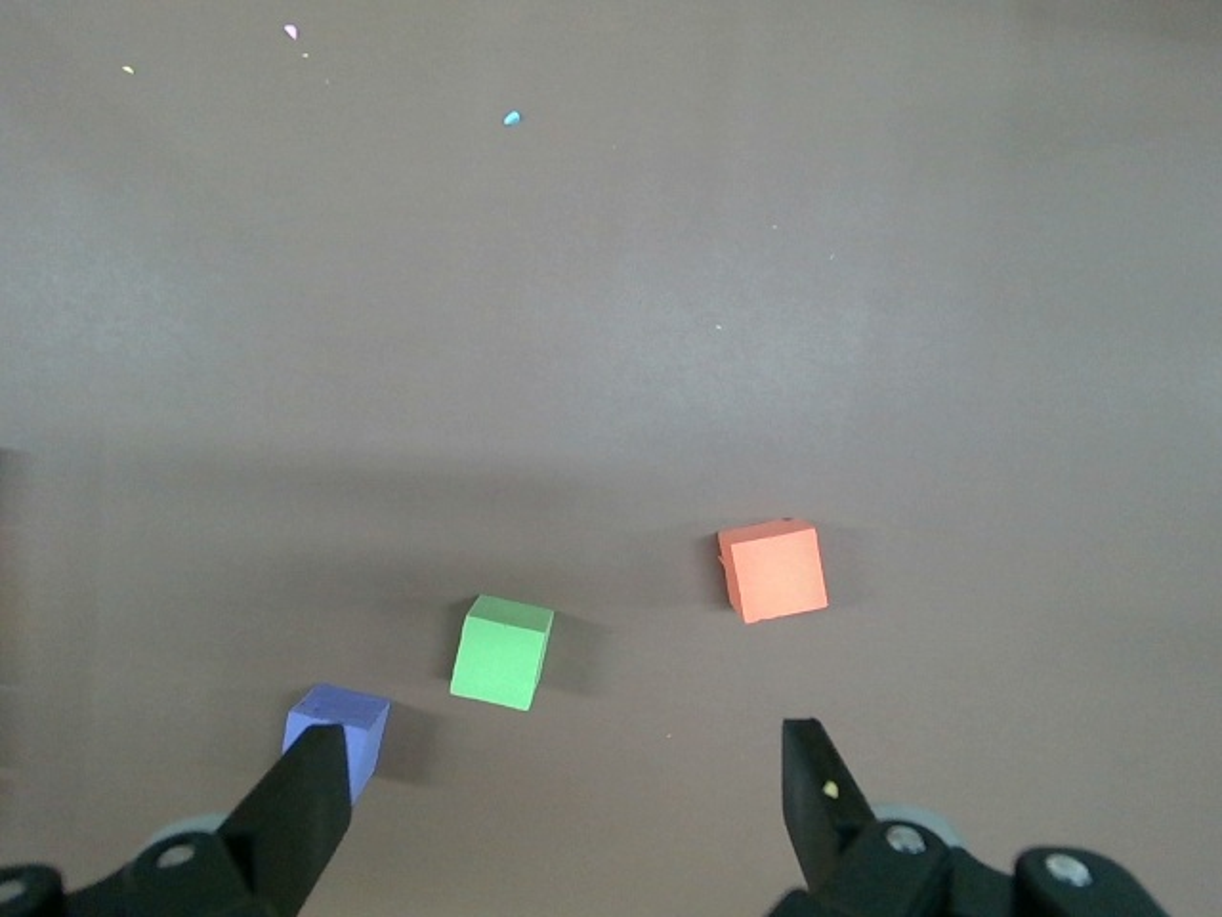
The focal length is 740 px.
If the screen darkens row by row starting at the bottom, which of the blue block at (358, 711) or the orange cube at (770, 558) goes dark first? the blue block
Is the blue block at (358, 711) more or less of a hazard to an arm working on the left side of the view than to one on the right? more
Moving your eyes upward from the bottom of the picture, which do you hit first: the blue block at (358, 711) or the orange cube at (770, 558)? the blue block
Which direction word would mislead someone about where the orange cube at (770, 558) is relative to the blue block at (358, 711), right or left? left
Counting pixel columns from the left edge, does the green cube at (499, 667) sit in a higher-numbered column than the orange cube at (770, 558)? no
